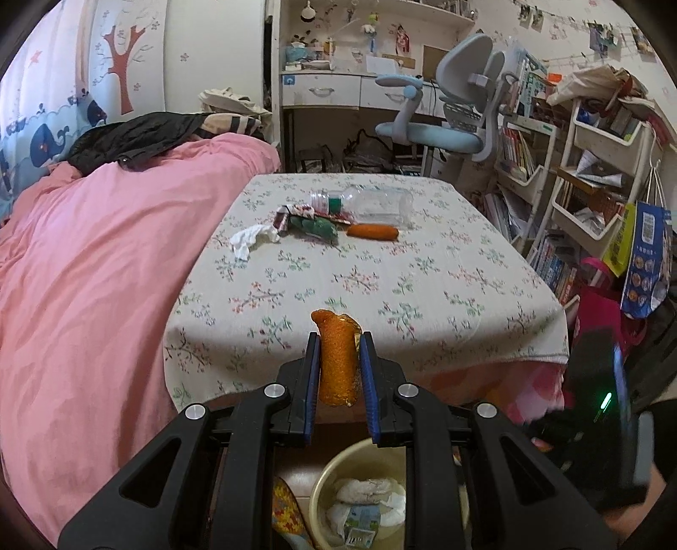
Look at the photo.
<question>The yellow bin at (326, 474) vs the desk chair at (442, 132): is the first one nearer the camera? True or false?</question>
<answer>True</answer>
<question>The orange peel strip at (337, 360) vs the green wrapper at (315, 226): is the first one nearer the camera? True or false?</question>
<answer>True</answer>
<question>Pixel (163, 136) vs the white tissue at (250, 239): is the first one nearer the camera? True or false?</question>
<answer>False</answer>
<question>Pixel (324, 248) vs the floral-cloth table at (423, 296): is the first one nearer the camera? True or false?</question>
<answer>False</answer>
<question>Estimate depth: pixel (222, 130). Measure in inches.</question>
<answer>29.8in from the camera.</answer>
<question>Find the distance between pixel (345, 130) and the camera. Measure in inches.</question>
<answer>Maybe 66.1in.</answer>
